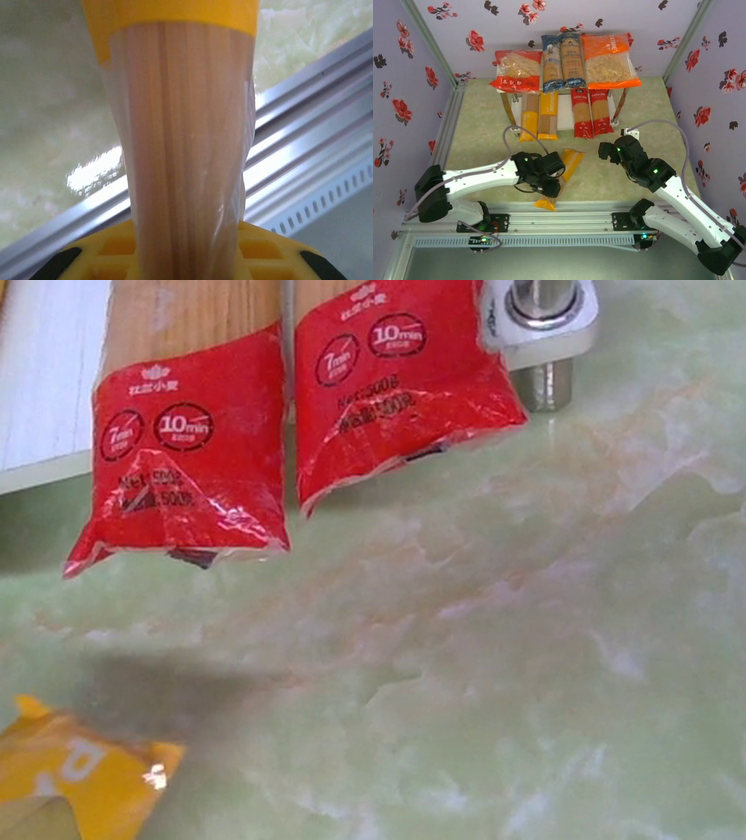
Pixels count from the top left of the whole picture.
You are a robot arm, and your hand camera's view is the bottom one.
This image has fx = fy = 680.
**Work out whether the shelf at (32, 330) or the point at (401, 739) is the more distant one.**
shelf at (32, 330)

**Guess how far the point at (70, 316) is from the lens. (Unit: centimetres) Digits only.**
34.1

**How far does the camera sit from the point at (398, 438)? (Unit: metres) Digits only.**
0.231

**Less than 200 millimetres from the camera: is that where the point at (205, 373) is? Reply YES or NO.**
NO

